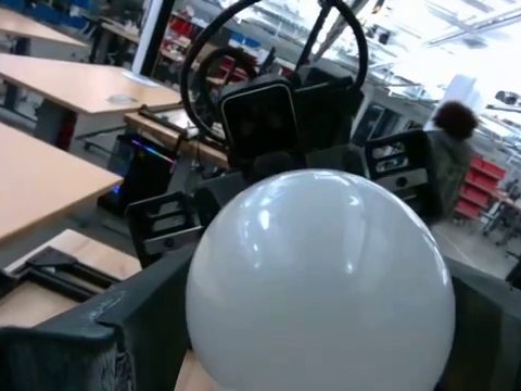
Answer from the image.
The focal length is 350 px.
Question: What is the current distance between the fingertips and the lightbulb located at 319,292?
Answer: 1.4 inches.

